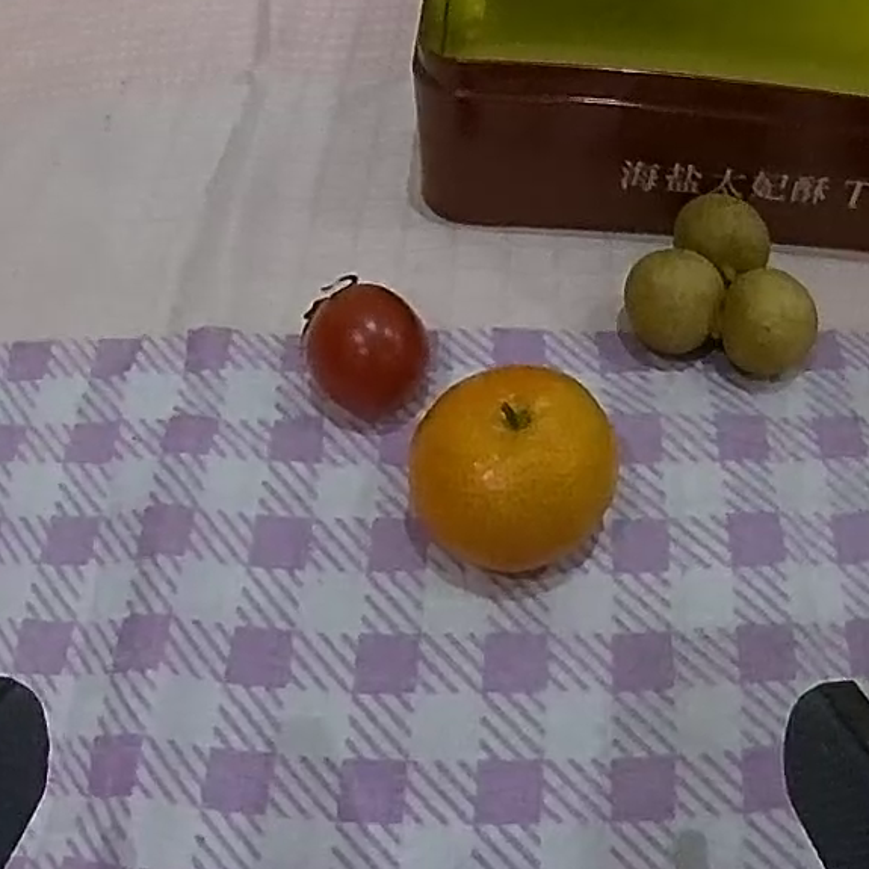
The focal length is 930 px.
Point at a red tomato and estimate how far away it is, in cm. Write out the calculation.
Location: (363, 342)
Opposite edges: (321, 391), (407, 305)
Apparent span = √((407 - 321)² + (391 - 305)²) = 122 px
Actual span ≈ 2.7 cm
Depth = focal length × actual span / apparent span = 930 × 2.7 / 122 = 20.6 cm
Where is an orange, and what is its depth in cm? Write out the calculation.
Location: (514, 457)
Opposite edges: (408, 469), (615, 469)
Apparent span = 615 - 408 = 207 px
Actual span ≈ 4.0 cm
Depth = focal length × actual span / apparent span = 930 × 4.0 / 207 = 18.0 cm
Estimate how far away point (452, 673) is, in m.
0.179
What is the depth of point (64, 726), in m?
0.175
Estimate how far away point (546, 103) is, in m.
0.217
